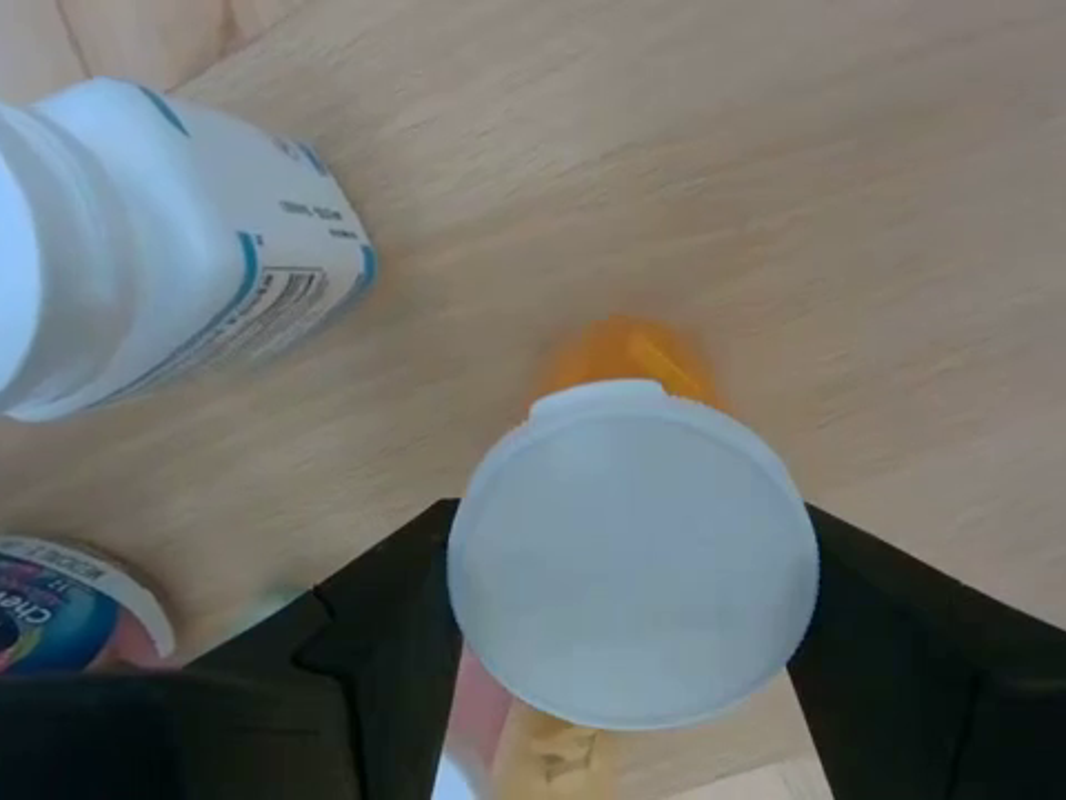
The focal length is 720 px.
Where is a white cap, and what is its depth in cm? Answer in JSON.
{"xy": [631, 583], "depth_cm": 8.3}
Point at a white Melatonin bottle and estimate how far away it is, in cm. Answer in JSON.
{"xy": [72, 245], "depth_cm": 7.9}
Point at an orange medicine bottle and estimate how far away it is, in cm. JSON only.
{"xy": [620, 354], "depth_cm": 14.4}
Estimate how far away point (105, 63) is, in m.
0.18
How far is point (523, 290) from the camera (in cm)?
15.4
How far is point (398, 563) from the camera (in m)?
0.08
